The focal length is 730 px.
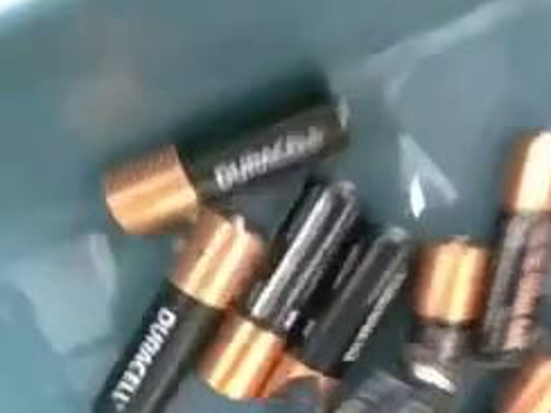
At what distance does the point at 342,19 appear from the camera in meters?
0.150

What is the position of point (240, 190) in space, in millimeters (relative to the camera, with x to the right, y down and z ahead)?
(-6, -3, 154)

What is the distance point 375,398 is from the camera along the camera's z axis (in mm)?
161

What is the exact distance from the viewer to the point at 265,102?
0.157 meters

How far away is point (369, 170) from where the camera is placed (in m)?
0.158

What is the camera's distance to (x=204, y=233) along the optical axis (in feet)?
0.509

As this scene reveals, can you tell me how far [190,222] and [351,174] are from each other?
35 millimetres

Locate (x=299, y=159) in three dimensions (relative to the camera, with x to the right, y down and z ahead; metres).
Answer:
(0.005, -0.009, 0.151)

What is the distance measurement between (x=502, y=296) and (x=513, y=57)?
0.169ft

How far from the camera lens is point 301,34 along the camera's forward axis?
0.491 ft

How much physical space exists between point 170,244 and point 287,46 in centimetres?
4.8

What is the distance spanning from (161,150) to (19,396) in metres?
0.062

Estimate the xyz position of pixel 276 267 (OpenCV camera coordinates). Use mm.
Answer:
(1, 13, 157)

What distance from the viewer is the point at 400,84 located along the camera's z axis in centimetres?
15.6

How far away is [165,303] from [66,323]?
0.023m

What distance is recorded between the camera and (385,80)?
0.156 m

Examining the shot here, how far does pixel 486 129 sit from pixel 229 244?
60 millimetres

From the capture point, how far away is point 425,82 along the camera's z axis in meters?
0.155
